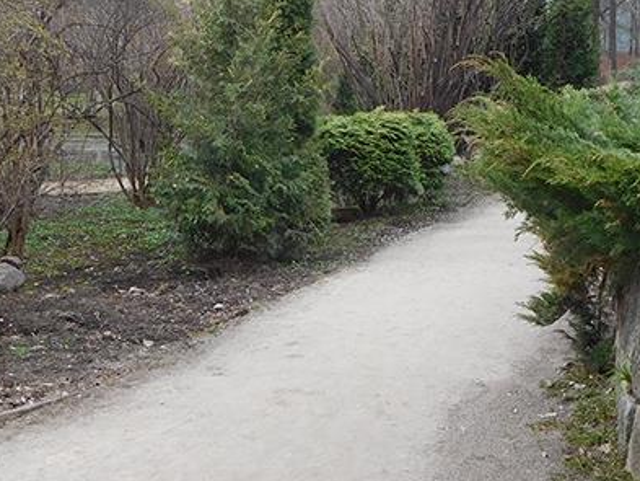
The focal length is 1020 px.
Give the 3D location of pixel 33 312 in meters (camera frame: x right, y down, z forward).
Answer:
(-1.80, 0.45, 6.71)

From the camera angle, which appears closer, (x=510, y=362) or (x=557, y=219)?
(x=557, y=219)

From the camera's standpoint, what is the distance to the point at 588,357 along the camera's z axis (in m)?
5.22

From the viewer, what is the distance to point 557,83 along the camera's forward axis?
52.6 ft

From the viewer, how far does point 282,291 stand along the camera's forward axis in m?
7.75

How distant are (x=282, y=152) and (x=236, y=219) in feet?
2.75

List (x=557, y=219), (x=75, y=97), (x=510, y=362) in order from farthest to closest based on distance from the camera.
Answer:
(x=75, y=97) > (x=510, y=362) > (x=557, y=219)

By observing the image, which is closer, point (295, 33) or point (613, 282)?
point (613, 282)

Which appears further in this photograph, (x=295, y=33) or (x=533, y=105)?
(x=295, y=33)

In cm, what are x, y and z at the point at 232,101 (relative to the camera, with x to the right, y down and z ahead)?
(-69, -110, 816)

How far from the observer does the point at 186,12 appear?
11007mm

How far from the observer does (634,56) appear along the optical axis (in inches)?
1264

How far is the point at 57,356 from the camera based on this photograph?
5851 millimetres

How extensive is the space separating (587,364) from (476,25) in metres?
10.5

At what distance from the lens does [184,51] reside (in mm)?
8467

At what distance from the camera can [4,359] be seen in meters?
5.71

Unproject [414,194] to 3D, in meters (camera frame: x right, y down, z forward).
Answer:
(1.07, -0.52, 11.54)

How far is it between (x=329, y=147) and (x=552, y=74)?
6.54 m

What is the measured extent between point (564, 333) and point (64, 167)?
6102mm

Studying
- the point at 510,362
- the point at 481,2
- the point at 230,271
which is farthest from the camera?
the point at 481,2

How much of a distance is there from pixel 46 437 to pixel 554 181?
2.59 metres

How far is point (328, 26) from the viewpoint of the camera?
14.9 metres

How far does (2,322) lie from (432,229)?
5138 mm
